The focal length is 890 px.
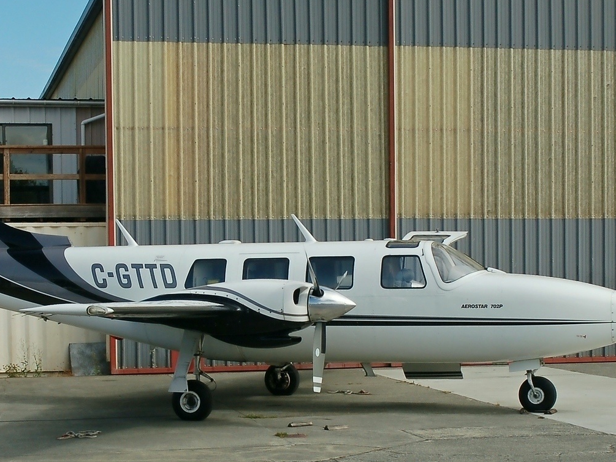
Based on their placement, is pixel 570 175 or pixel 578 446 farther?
pixel 570 175

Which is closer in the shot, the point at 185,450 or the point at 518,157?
the point at 185,450

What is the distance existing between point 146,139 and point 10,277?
5059 mm

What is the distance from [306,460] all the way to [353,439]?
4.22 ft

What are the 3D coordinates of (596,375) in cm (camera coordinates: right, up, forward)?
(527, -265, 1648)

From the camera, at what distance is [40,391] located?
1517cm

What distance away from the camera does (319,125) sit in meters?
18.3

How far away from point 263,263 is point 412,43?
7.78 m

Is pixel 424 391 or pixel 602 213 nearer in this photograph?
pixel 424 391

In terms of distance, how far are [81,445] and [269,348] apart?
3371mm

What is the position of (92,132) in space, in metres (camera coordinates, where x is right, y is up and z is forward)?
(-4.94, 2.27, 20.39)

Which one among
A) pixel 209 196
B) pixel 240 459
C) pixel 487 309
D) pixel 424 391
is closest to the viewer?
pixel 240 459

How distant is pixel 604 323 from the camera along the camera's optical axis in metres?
11.9

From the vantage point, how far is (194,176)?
1776 cm

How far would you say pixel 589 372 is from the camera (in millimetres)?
16997

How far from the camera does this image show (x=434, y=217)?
60.8ft

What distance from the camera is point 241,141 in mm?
17957

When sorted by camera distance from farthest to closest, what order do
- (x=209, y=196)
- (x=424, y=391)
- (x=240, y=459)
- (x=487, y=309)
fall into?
(x=209, y=196) > (x=424, y=391) > (x=487, y=309) > (x=240, y=459)

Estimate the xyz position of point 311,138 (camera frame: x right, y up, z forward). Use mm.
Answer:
(70, 1867, 18200)

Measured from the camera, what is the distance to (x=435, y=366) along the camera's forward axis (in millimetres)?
12875

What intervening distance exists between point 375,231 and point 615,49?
21.2ft

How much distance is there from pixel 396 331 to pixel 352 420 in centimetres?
140

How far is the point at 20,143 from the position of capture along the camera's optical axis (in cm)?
2045
